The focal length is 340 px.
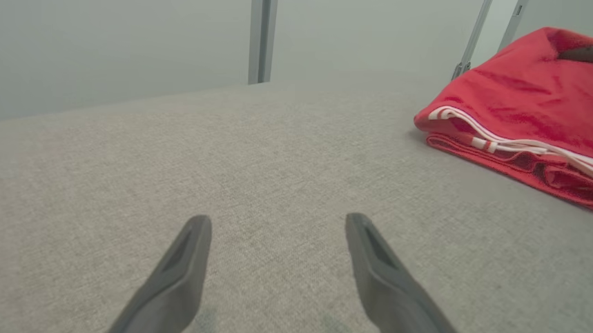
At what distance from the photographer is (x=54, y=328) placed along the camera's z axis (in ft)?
0.357

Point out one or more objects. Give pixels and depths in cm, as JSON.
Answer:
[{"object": "garment", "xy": [553, 122], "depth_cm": 27.1}]

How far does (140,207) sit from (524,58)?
0.336 metres

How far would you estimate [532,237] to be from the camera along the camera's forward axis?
19.6cm

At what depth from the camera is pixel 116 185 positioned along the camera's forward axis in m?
0.181

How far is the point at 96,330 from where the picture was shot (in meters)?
0.110

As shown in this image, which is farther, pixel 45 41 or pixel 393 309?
pixel 45 41

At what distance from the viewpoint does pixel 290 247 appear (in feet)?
0.514

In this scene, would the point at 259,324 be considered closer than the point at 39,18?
Yes

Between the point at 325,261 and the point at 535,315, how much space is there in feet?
0.311

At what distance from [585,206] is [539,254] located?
0.300 feet

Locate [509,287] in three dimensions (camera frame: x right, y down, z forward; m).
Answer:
(0.100, 0.057, 0.160)

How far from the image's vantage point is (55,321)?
111 millimetres

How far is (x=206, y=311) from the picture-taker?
4.82 inches

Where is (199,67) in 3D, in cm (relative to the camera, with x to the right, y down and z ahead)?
(-18.7, -19.2, 65.9)

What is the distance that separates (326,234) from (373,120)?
0.575 feet

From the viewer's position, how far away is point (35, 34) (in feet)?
1.516

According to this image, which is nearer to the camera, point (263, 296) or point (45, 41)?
point (263, 296)
